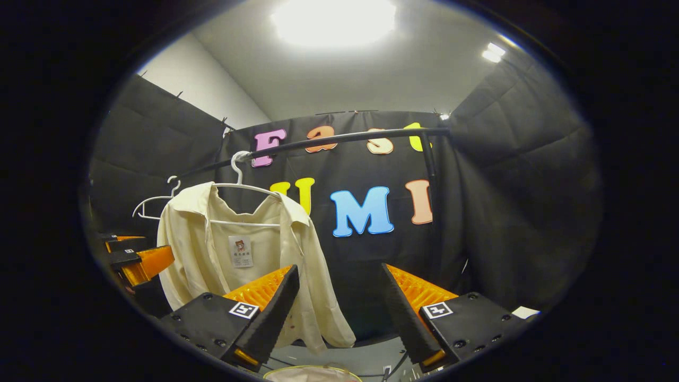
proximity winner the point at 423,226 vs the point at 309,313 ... point at 309,313
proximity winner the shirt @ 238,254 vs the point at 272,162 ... shirt @ 238,254
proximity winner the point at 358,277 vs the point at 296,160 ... point at 358,277
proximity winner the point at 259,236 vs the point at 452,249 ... point at 259,236
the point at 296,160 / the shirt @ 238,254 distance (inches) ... 33.8
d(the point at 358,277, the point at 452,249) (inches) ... 22.8
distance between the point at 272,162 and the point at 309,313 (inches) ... 41.0
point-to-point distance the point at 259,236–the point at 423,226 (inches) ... 33.6
